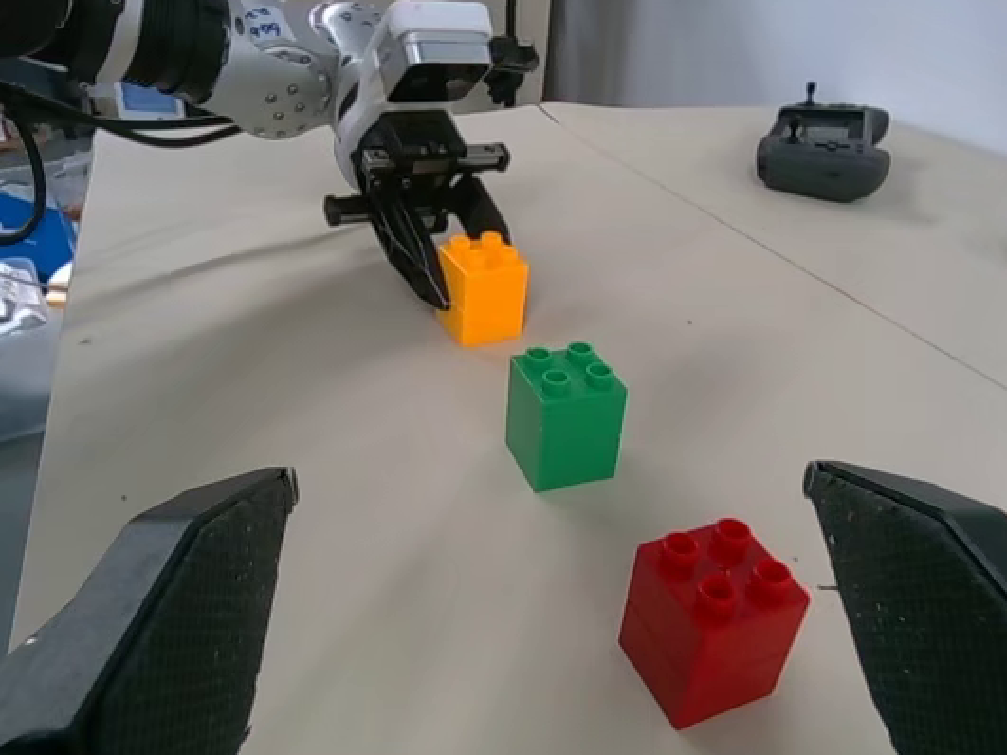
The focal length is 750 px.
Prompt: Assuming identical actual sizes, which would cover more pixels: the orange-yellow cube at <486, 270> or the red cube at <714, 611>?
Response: The red cube

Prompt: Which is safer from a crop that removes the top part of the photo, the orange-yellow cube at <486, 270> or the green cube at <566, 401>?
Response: The green cube

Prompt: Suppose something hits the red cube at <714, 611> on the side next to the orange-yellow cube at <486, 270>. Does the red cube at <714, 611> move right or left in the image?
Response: Right

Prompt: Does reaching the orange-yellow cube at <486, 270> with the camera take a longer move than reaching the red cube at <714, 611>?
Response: Yes

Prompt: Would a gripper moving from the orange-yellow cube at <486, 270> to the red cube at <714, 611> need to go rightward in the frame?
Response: Yes

